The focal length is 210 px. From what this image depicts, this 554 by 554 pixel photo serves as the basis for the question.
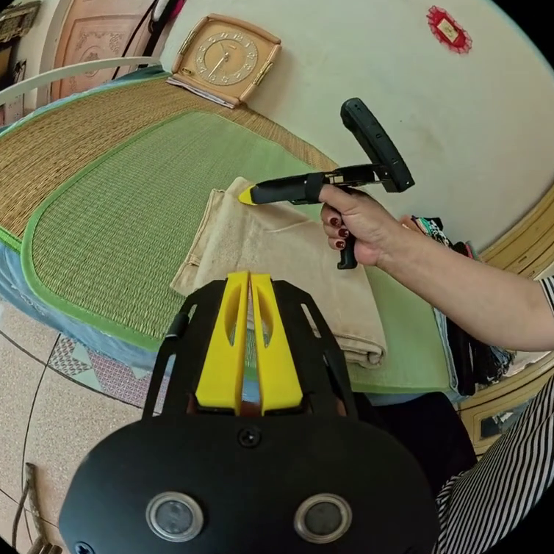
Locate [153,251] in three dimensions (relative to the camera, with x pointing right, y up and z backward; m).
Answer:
(-0.196, 0.042, -0.291)

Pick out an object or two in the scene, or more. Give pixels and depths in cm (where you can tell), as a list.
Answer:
- green mat [137, 217]: 30.1 cm
- clock [225, 59]
- pants [283, 268]: 37.9 cm

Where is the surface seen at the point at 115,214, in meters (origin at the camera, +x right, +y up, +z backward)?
(-0.275, 0.113, -0.277)

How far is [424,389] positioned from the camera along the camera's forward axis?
56.8cm

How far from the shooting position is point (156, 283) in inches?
10.53

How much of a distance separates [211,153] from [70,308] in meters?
0.555

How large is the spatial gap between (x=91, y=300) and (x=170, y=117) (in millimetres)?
707

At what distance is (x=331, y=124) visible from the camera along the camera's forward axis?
1067 millimetres

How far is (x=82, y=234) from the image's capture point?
0.739 feet

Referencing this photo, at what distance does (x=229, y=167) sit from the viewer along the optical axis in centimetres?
54.5

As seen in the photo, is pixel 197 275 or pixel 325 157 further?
pixel 325 157

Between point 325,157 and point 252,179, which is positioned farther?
point 325,157

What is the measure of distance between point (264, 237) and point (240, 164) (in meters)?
0.351

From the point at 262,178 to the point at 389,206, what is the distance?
1.267 meters

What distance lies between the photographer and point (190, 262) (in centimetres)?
30.3

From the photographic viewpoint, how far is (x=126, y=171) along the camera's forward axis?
33.3 centimetres

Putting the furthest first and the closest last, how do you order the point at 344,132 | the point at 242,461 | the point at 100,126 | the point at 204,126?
1. the point at 344,132
2. the point at 204,126
3. the point at 100,126
4. the point at 242,461

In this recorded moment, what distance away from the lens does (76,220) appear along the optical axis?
8.88 inches
